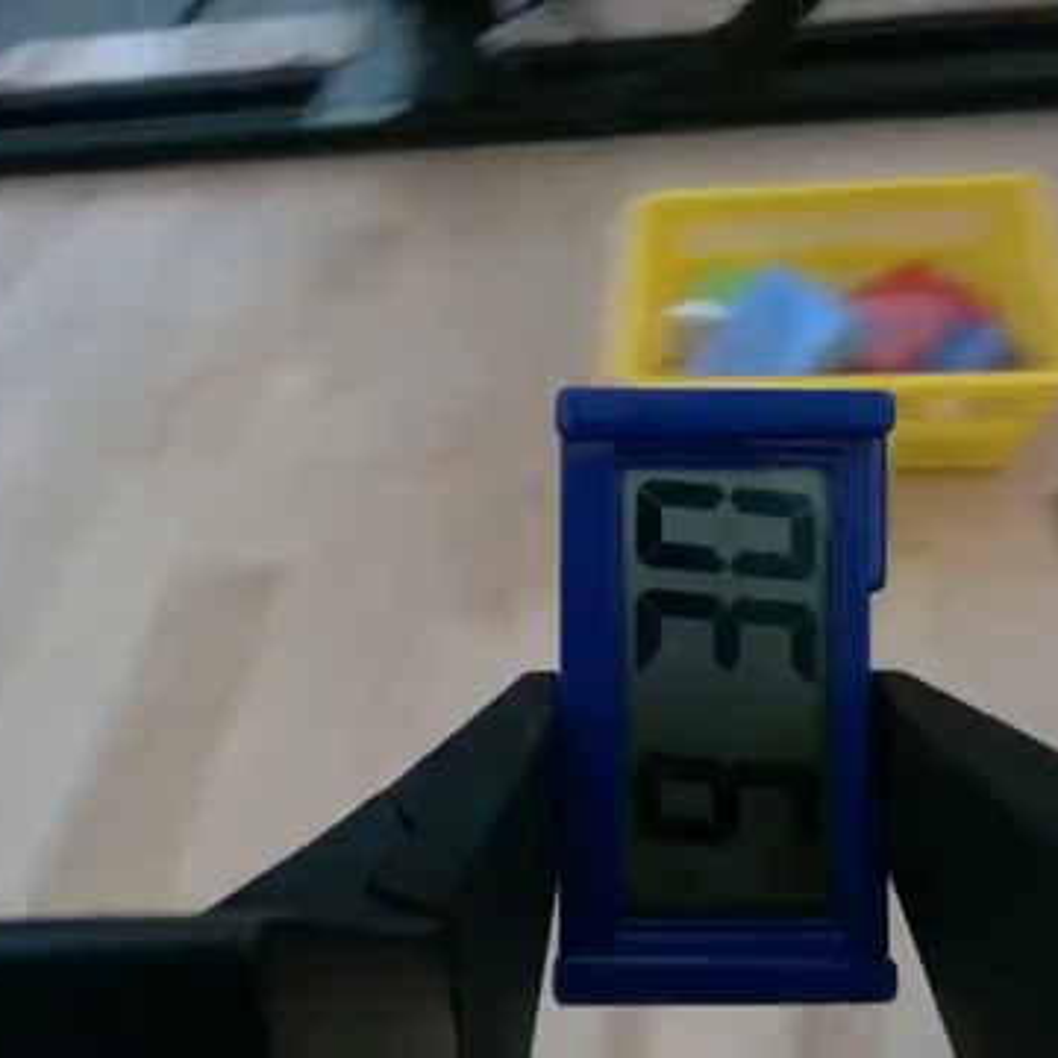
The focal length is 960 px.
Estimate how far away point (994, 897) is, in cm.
7.6
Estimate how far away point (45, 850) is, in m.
0.302
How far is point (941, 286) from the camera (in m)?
0.366
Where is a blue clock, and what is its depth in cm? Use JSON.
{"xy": [724, 692], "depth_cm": 9.8}
